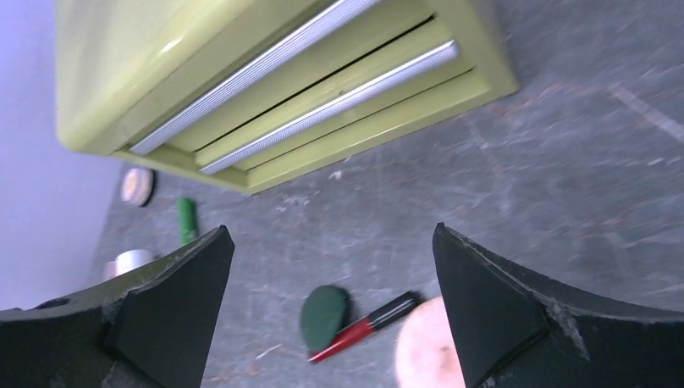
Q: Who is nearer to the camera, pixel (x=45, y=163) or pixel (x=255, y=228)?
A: Pretty sure it's pixel (x=255, y=228).
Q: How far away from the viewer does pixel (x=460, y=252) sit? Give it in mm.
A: I'd say 116 mm.
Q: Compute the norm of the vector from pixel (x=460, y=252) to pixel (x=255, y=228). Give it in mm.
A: Estimated: 296 mm.
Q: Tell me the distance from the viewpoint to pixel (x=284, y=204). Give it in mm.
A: I'd say 362 mm.
